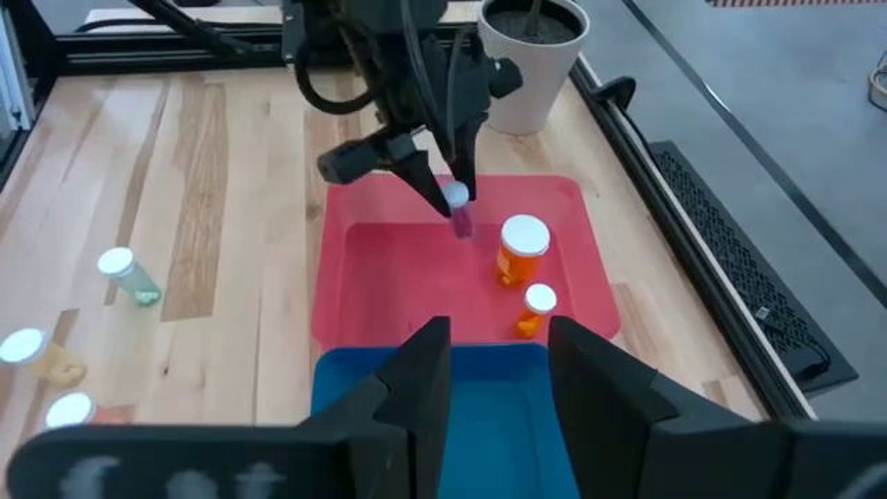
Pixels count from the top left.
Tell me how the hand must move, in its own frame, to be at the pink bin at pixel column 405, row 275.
Left: 5.9 cm, down: 12.9 cm and forward: 34.4 cm.
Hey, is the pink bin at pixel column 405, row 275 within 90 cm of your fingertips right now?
Yep.
